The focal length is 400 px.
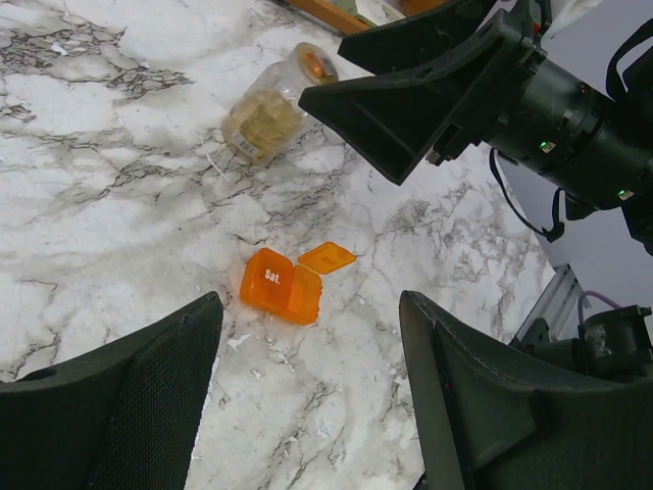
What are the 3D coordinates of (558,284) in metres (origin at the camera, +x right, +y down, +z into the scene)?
(0.400, 0.059, 0.696)

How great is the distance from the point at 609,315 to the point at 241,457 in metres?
0.42

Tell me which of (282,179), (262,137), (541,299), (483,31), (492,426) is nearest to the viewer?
(492,426)

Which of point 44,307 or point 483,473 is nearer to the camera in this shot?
point 483,473

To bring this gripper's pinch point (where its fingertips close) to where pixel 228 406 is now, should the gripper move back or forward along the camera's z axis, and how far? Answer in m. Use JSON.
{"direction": "forward", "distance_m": 0.098}

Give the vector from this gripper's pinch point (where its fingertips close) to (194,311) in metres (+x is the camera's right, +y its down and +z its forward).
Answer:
(-0.033, 0.000, -0.030)

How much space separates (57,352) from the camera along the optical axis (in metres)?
0.20

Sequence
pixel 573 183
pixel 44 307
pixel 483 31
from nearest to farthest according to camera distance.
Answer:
pixel 483 31 < pixel 44 307 < pixel 573 183

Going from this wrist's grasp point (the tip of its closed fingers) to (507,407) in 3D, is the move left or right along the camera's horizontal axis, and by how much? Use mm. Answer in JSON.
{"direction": "right", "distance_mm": 35}

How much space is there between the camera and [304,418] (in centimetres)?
28.0

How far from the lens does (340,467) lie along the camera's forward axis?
0.28 metres

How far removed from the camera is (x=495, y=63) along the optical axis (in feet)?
0.58

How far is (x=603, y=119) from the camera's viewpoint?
0.722 feet

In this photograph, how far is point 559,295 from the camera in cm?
67.5

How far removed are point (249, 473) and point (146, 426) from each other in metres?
0.18

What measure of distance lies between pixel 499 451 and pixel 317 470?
0.24 metres

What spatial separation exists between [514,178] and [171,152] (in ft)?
2.11

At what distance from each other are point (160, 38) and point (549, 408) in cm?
36.0

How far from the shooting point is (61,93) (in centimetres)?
24.7

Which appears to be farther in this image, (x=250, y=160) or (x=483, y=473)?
(x=250, y=160)

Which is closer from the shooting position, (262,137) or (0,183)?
(0,183)

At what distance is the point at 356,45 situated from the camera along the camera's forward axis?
284mm

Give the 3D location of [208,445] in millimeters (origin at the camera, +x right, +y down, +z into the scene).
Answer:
(-71, 114, 232)

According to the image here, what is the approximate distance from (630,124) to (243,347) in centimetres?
26.8

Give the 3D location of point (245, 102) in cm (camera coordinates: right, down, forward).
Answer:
(-6.4, -11.1, 30.0)

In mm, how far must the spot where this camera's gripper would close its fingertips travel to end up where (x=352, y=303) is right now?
204

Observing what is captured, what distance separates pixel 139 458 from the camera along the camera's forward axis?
83 millimetres
